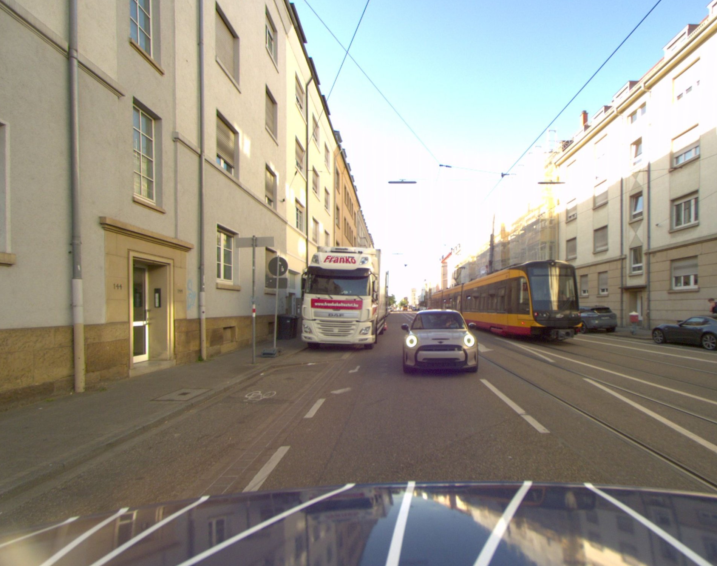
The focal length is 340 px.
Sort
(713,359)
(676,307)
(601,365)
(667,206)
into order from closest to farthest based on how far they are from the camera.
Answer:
1. (601,365)
2. (713,359)
3. (676,307)
4. (667,206)

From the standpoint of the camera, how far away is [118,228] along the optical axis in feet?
24.6

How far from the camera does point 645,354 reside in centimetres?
1011

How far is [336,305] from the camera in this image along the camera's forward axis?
11649 millimetres

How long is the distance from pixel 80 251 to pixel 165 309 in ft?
7.63

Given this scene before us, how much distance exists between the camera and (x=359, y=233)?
4942 centimetres

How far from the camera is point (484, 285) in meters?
18.9

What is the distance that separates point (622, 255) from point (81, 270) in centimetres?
2575

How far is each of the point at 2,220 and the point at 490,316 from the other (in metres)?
16.7

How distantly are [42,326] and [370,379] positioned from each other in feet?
18.1

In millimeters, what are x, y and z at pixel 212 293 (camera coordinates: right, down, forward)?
(-4016, 349, 10626)

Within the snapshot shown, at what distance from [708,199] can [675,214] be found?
6.93ft

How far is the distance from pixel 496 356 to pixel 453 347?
4.39 m

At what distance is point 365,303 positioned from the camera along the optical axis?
11557 mm

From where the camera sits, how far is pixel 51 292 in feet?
20.0

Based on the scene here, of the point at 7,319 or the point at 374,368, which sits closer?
the point at 7,319

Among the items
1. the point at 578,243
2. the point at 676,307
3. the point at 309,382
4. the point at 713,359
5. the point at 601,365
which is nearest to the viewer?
the point at 309,382

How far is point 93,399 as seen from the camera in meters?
6.34

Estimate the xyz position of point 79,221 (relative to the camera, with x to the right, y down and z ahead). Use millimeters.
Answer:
(-4517, -974, 6649)

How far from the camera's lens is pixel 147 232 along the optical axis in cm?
827

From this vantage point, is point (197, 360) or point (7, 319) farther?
point (197, 360)

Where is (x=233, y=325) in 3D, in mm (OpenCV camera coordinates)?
(-3842, 1419, 11733)

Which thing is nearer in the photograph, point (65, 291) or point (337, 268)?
point (65, 291)
